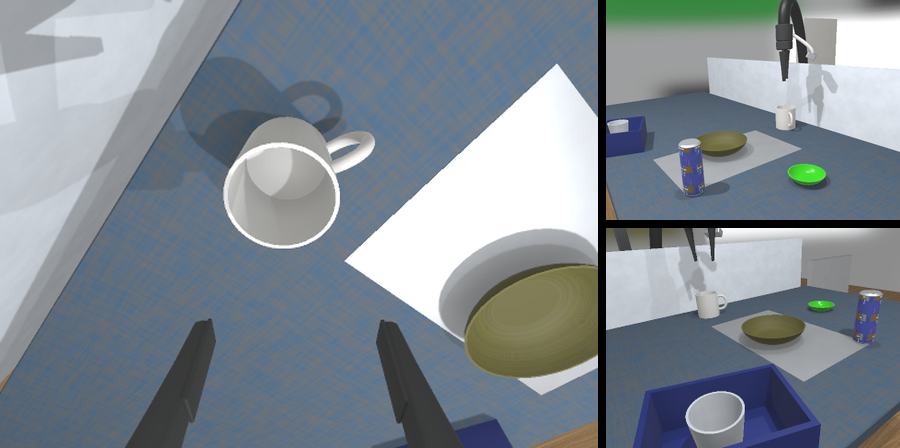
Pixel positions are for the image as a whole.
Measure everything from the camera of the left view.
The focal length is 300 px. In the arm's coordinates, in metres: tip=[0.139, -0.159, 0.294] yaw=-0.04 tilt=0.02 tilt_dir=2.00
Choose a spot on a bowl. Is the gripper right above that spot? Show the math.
Bowl: pixel (537, 323)
Where the gripper would land: (299, 163)
Error right in the image ≈ 0.314 m
Error up in the image ≈ -0.212 m
Image right, in the arm's axes = (cos(yaw), sin(yaw)) = (cos(-0.04), sin(-0.04)) = (0.999, -0.040)
Image up, in the arm's axes = (-sin(yaw), cos(yaw)) = (0.040, 0.999)
Move = error right × image right + error up × image up = 0.314 × (0.999, -0.040) + (-0.212) × (0.040, 0.999) = (0.305, -0.224) m
Target = tip + move = (0.139, -0.159) + (0.305, -0.224) = (0.444, -0.383) m
Distance to move = √(0.305² + (-0.224)²) = 0.378 m
Lined up (within 0.02 m)? 0.378 ≥ 0.02, so no
